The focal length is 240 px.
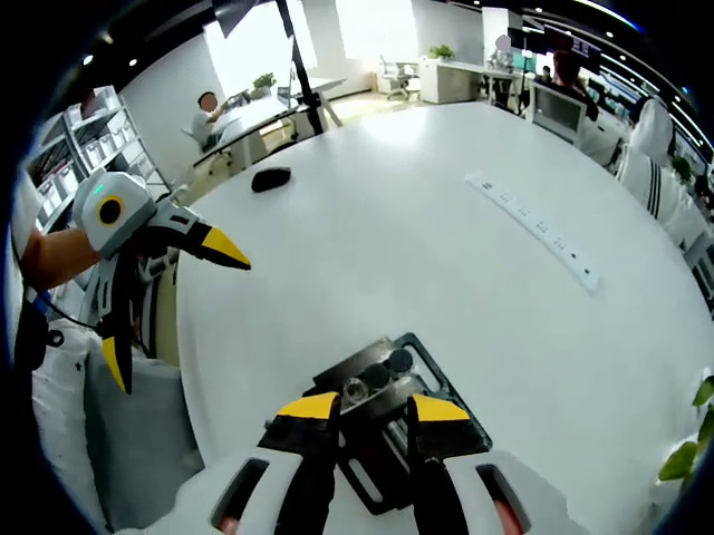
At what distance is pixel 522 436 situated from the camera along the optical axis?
0.556ft

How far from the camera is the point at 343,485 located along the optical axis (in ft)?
0.564

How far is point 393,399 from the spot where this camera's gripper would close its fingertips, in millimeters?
63

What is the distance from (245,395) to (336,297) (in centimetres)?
16.7

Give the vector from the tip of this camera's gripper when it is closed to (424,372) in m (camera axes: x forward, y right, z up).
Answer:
(0.100, 0.053, -0.027)

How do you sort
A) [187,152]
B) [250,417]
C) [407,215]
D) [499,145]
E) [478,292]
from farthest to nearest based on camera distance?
[187,152] → [499,145] → [407,215] → [478,292] → [250,417]

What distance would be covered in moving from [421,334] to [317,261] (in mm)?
172

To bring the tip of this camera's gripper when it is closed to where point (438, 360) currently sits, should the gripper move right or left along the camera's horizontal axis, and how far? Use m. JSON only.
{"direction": "right", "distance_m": 0.069}

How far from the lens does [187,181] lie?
8.150ft

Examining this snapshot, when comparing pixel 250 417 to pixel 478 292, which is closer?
pixel 250 417

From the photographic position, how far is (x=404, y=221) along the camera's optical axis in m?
0.345

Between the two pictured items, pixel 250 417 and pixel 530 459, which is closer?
pixel 530 459

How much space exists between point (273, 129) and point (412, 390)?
13.079 feet

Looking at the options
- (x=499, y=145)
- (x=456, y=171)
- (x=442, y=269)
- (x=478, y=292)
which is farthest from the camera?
(x=499, y=145)

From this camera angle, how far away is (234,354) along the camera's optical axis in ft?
0.863

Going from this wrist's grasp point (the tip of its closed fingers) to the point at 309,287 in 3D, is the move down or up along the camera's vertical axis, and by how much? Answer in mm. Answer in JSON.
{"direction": "up", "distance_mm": 61}

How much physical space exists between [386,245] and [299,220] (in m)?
0.163

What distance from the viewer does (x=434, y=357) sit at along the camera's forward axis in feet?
0.769

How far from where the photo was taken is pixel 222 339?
277mm

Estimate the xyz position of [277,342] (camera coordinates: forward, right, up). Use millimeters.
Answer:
(266, -110, -68)

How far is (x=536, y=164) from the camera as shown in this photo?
1.355 ft

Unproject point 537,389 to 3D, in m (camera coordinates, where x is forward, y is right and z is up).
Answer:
(0.192, 0.184, -0.113)

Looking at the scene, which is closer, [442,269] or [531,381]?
[531,381]

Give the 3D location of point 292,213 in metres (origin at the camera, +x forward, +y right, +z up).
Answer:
(0.394, -0.135, 0.130)

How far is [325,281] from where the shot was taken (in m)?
0.304

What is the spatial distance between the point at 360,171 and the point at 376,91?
4623 millimetres

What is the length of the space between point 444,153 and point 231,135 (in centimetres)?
60.3
